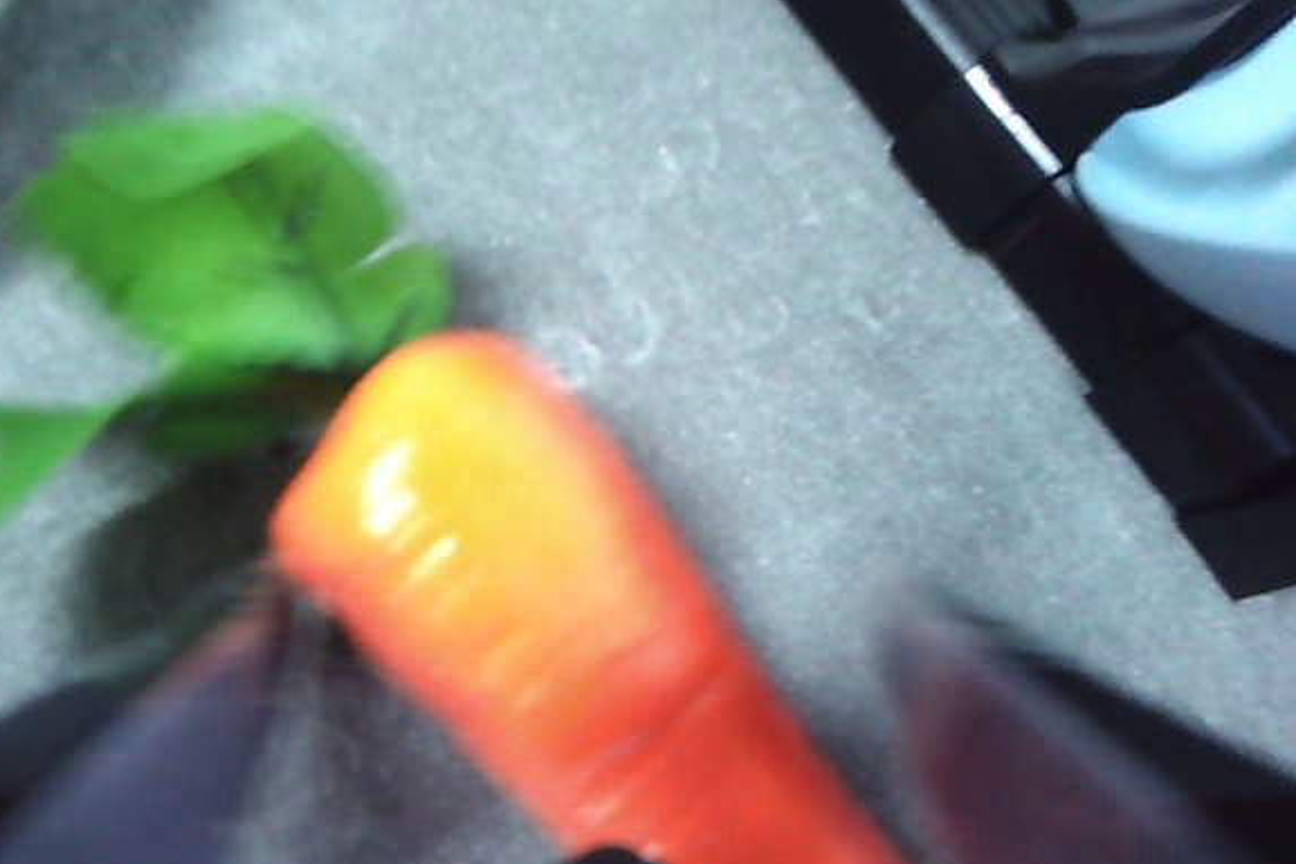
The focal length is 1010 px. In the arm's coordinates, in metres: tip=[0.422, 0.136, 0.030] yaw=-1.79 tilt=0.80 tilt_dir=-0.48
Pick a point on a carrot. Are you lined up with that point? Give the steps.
Carrot: pixel (466, 517)
Going straight down, the gripper lands at: (594, 587)
Error right in the picture ≈ -0.020 m
Error up in the picture ≈ 0.003 m
Picture right, in the arm's axes = (cos(yaw), sin(yaw)) = (cos(-1.79), sin(-1.79)) = (-0.217, -0.976)
Picture up, in the arm's axes = (-sin(yaw), cos(yaw)) = (0.976, -0.217)
Move = error right × picture right + error up × picture up = -0.020 × (-0.217, -0.976) + 0.003 × (0.976, -0.217) = (0.007, 0.019) m
New position = tip + move = (0.422, 0.136) + (0.007, 0.019) = (0.429, 0.155) m
Distance to move = √(0.007² + 0.019²) = 0.02025 m
Lined up (within 0.02 m)? 0.02025 ≥ 0.02, so no
